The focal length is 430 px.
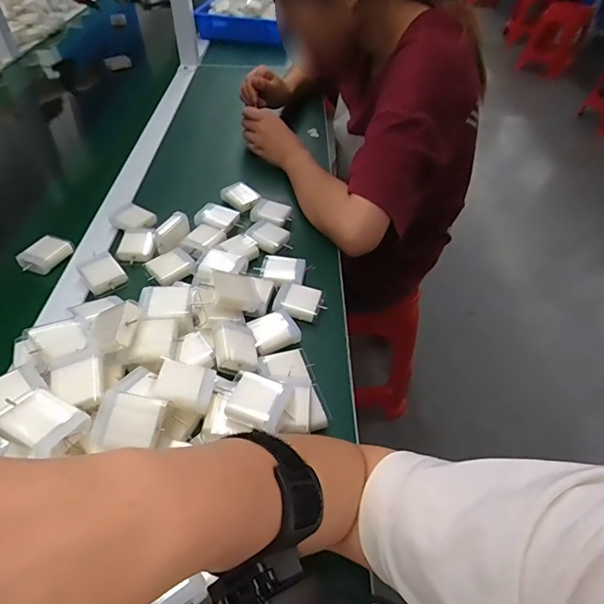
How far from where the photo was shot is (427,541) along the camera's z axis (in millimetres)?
230

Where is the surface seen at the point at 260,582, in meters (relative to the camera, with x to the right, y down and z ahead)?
(-0.019, 0.128, 0.196)

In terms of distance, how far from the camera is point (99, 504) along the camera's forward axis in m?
0.123

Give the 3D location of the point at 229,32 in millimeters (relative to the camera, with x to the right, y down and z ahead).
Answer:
(-185, -692, 1103)

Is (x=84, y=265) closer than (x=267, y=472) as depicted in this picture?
No

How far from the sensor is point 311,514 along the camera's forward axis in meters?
0.214

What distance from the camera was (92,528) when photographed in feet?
0.384

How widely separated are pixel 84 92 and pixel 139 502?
156.6cm

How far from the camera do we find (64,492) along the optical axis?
0.394 feet

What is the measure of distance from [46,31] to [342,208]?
44.76 inches

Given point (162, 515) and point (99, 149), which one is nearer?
point (162, 515)

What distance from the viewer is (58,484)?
0.121 m

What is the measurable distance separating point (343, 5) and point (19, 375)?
549 millimetres

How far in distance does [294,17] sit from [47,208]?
1.185 meters

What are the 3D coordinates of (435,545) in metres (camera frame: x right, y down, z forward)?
(0.070, 0.129, 0.227)

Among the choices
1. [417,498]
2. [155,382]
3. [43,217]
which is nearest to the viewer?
[417,498]

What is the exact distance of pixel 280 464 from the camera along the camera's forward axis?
0.697ft

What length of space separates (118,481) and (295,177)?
557mm

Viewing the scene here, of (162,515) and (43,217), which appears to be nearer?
(162,515)

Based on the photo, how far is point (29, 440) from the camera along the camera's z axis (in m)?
0.296

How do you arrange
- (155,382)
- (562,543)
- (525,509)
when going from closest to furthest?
(562,543) < (525,509) < (155,382)

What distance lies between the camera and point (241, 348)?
412 millimetres

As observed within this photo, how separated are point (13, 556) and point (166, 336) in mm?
292
